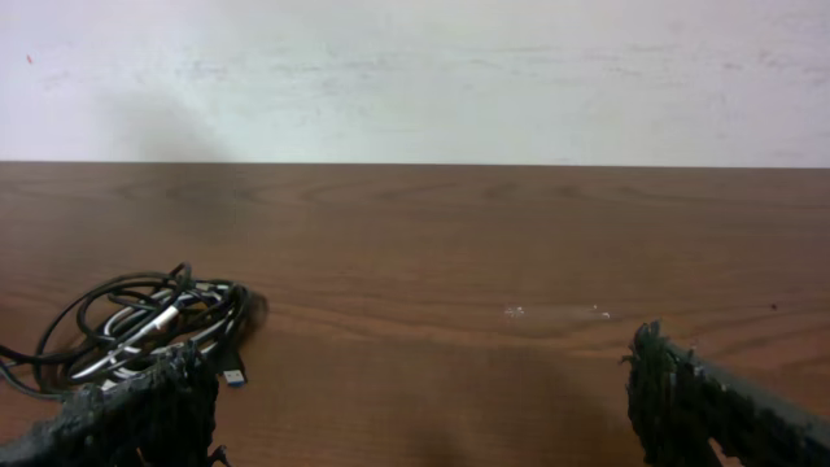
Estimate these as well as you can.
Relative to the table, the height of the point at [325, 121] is 6.6 centimeters.
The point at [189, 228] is 0.0 centimeters above the table.
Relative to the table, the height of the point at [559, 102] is 8.8 centimeters.
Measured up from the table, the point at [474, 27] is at 18.2 centimeters.
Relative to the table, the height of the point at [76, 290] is 0.0 centimeters.
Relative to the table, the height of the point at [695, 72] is 12.1 centimeters.
